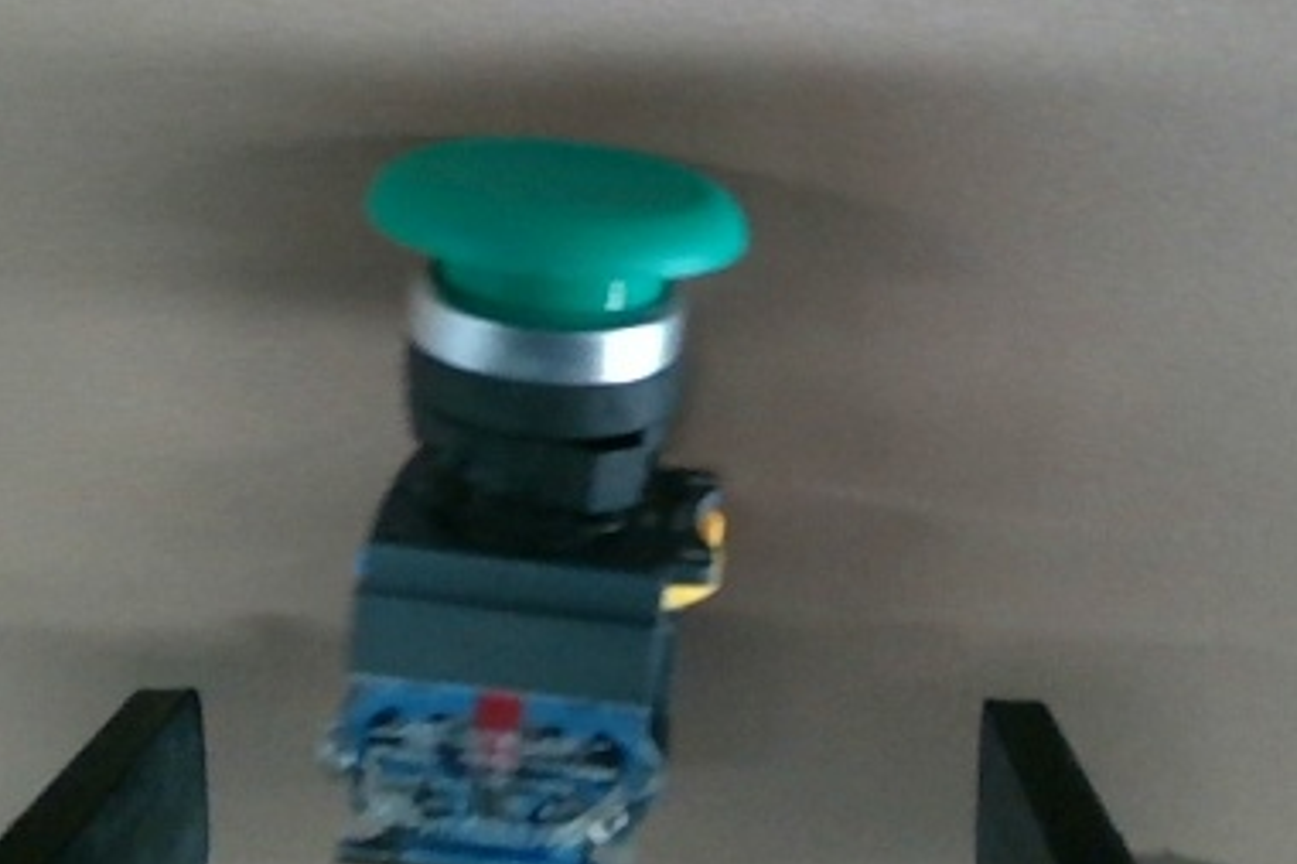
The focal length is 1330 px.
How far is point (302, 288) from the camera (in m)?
0.159
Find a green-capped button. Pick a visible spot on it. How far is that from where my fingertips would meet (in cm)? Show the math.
Where the fingertips would meet: at (604, 732), depth ~ 16.4 cm
Green-capped button: at (540, 230), depth ~ 13.0 cm
Ahead = object depth - fingertip depth = 13.0 - 16.4 = -3.4 cm
Right of the fingertips ~ -0.4 cm
Down from the fingertips ~ -6.2 cm
Straight-line distance = sqrt(ahead**2 + right**2 + down**2) = sqrt((-3.4)**2 + (-0.4)**2 + (-6.2)**2) = 7.1 cm
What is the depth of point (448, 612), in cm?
13.4
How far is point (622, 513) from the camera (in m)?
0.140
